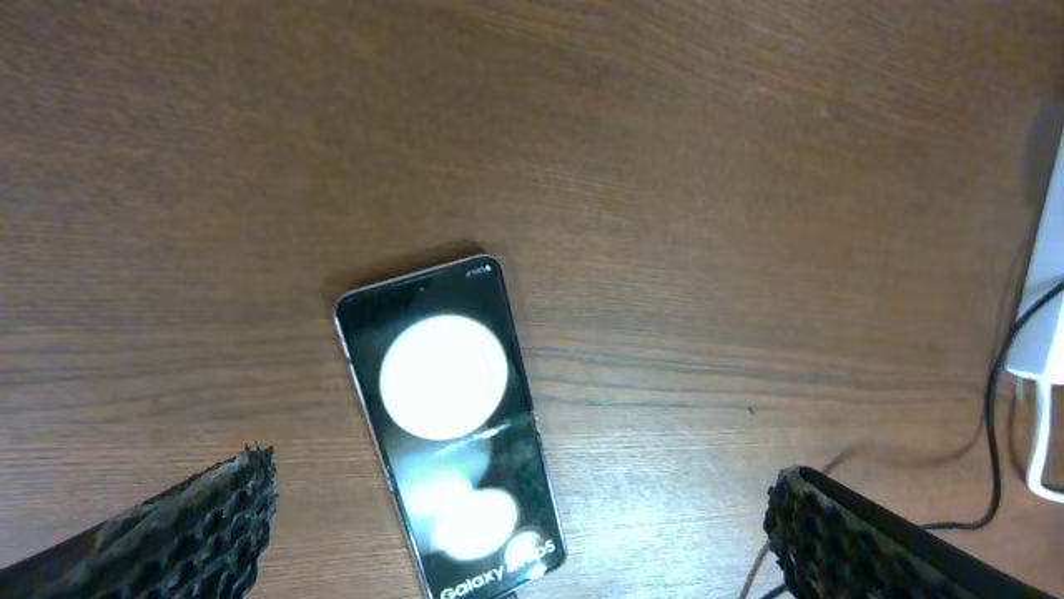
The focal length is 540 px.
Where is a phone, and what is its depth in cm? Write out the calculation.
Pixel: (423, 323)
Opposite edges: (380, 456), (532, 413)
Size in pixels = sqrt((532 - 380)^2 + (456 - 413)^2) = 158 px
Actual size: about 7.0 cm
Distance = focal length * actual size / size in pixels = 540 * 7.0 / 158 = 23.9 cm
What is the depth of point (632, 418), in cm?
28.4
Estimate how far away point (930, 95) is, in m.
0.33
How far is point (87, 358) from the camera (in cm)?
19.2
